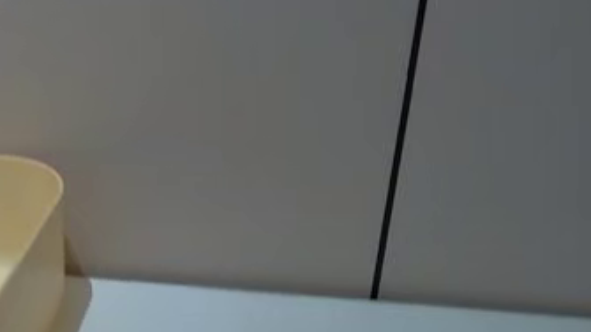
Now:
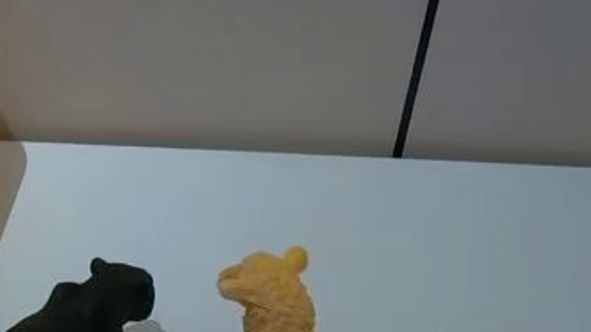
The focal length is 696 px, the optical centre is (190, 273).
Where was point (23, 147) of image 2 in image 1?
[90, 282]
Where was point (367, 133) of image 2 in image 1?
[348, 278]
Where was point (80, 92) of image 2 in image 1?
[133, 244]
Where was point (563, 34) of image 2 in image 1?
[491, 213]
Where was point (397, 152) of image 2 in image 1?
[374, 294]
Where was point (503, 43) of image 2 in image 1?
[447, 218]
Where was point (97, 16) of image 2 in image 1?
[149, 193]
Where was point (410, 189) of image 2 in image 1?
[378, 324]
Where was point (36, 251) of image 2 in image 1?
out of view
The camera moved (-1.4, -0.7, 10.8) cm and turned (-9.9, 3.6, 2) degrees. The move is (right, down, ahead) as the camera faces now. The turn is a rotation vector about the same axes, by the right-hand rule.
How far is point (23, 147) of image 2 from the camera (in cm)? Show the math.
In image 1: (90, 282)
Lens distortion: small
Corrected for the turn = (90, 282) rotated by (9.9, -3.6, -2) degrees = (42, 165)
Disparity in x = 42 − 23 = 19 px
Pixels from centre = 42 − 190 = -148 px
Depth = (focal length × move right − pixels from centre × move ahead) / disparity = (696 × (-1.4) − (-148) × 10.8) / 19 = (-974.4 − (-1598.4)) / 19 = 624 / 19 = 32.8 cm
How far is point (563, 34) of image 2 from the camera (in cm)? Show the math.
In image 1: (491, 213)
Lens distortion: small
Corrected for the turn = (491, 213) rotated by (9.9, -3.6, -2) degrees = (444, 82)
Disparity in x = 444 − 563 = -119 px
Pixels from centre = 444 − 190 = 254 px
Depth = (focal length × move right − pixels from centre × move ahead) / disparity = (696 × (-1.4) − 254 × 10.8) / (-119) = (-974.4 − 2743.2) / (-119) = -3717.6 / (-119) = 31.2 cm
